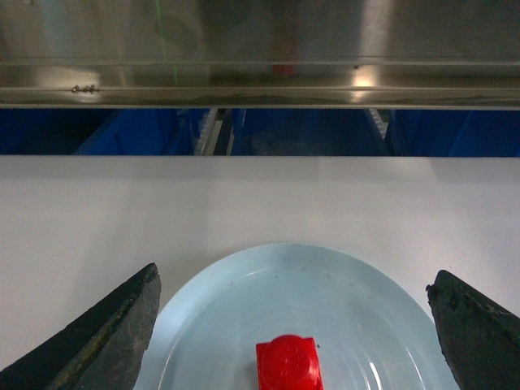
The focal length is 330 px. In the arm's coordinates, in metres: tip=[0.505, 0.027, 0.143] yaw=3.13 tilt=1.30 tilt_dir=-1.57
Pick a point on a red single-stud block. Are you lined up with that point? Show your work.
Red single-stud block: at (290, 368)
Spot straight below the gripper: (289, 351)
Offset right in the picture ~ 0.000 m
Offset up in the picture ~ -0.006 m
Picture right, in the arm's axes = (cos(yaw), sin(yaw)) = (cos(3.13), sin(3.13)) = (-1.000, 0.012)
Picture up, in the arm's axes = (-sin(yaw), cos(yaw)) = (-0.012, -1.000)
Move = offset right * picture right + offset up * picture up = 0.000 * (-1.000, 0.012) + (-0.006) * (-0.012, -1.000) = (0.000, 0.006) m
New position = tip + move = (0.505, 0.027) + (0.000, 0.006) = (0.505, 0.033) m
Distance to move = sqrt(0.000**2 + 0.006**2) = 0.006 m
Lined up (within 0.02 m)? 0.006 < 0.02, so yes
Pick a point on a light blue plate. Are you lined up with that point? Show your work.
Light blue plate: at (268, 293)
Spot straight below the gripper: (289, 351)
Offset right in the picture ~ -0.012 m
Offset up in the picture ~ 0.058 m
Picture right, in the arm's axes = (cos(yaw), sin(yaw)) = (cos(3.13), sin(3.13)) = (-1.000, 0.012)
Picture up, in the arm's axes = (-sin(yaw), cos(yaw)) = (-0.012, -1.000)
Move = offset right * picture right + offset up * picture up = -0.012 * (-1.000, 0.012) + 0.058 * (-0.012, -1.000) = (0.011, -0.058) m
New position = tip + move = (0.505, 0.027) + (0.011, -0.058) = (0.516, -0.031) m
Distance to move = sqrt(0.011**2 + (-0.058)**2) = 0.059 m
Lined up (within 0.02 m)? 0.059 >= 0.02, so no
